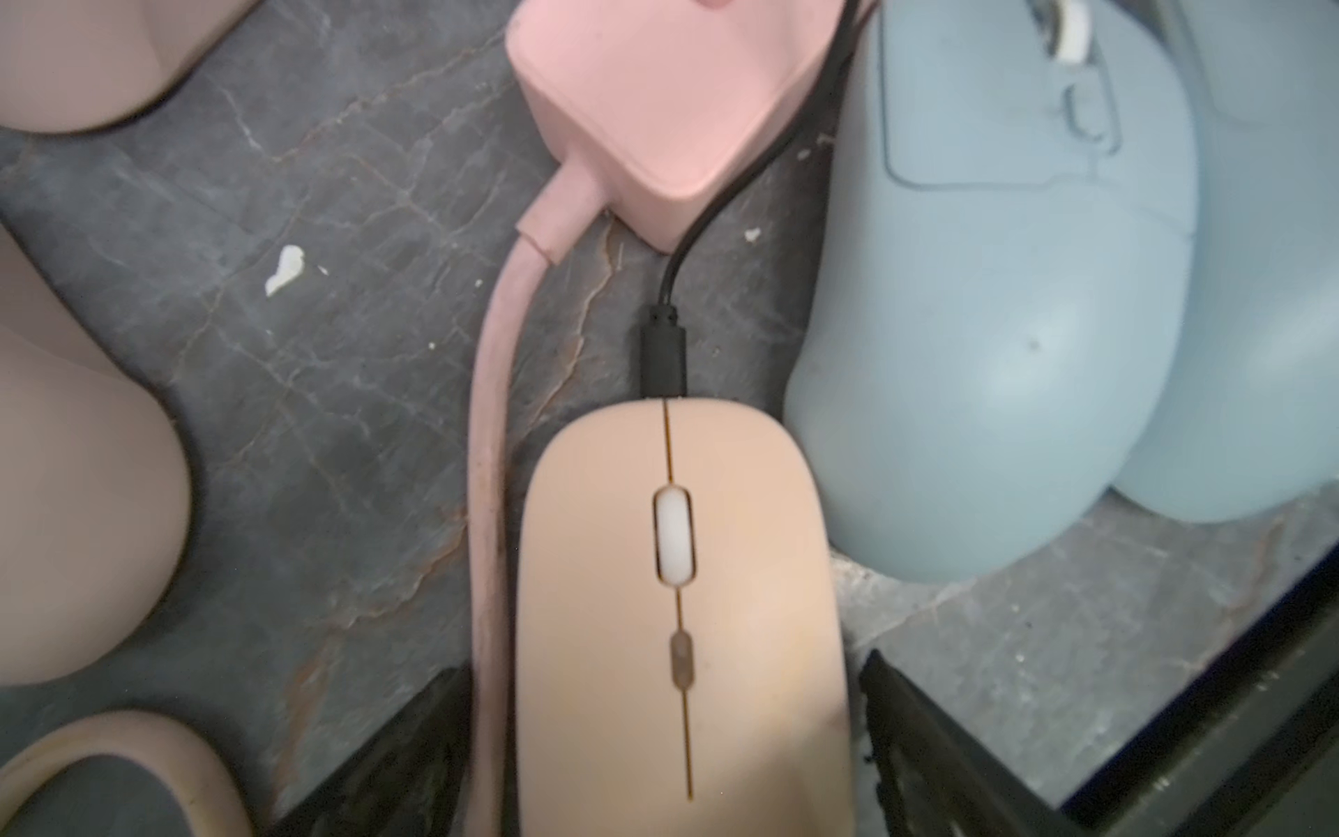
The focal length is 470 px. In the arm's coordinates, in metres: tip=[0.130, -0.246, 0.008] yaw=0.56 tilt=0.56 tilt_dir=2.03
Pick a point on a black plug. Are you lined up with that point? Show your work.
Black plug: pixel (663, 355)
Spot straight below the gripper: (666, 687)
Offset right in the image ~ 0.000 m
Offset up in the image ~ 0.064 m
Image right, in the arm's axes = (cos(yaw), sin(yaw)) = (cos(0.56), sin(0.56)) = (0.847, 0.531)
Image up, in the arm's axes = (-sin(yaw), cos(yaw)) = (-0.531, 0.847)
Move = offset right * image right + offset up * image up = 0.000 * (0.847, 0.531) + 0.064 * (-0.531, 0.847) = (-0.034, 0.054) m
Goal = tip + move = (0.130, -0.246) + (-0.034, 0.054) = (0.096, -0.192) m
Distance to move = sqrt((-0.034)**2 + 0.054**2) = 0.064 m
Lined up (within 0.02 m)? 0.064 >= 0.02, so no
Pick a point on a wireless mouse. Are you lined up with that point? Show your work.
Wireless mouse: pixel (681, 616)
Spot straight below the gripper: (666, 687)
Offset right in the image ~ 0.001 m
Offset up in the image ~ 0.019 m
Image right, in the arm's axes = (cos(yaw), sin(yaw)) = (cos(0.56), sin(0.56)) = (0.847, 0.531)
Image up, in the arm's axes = (-sin(yaw), cos(yaw)) = (-0.531, 0.847)
Move = offset right * image right + offset up * image up = 0.001 * (0.847, 0.531) + 0.019 * (-0.531, 0.847) = (-0.009, 0.017) m
Goal = tip + move = (0.130, -0.246) + (-0.009, 0.017) = (0.121, -0.229) m
Distance to move = sqrt((-0.009)**2 + 0.017**2) = 0.019 m
Lined up (within 0.02 m)? 0.019 < 0.02, so yes
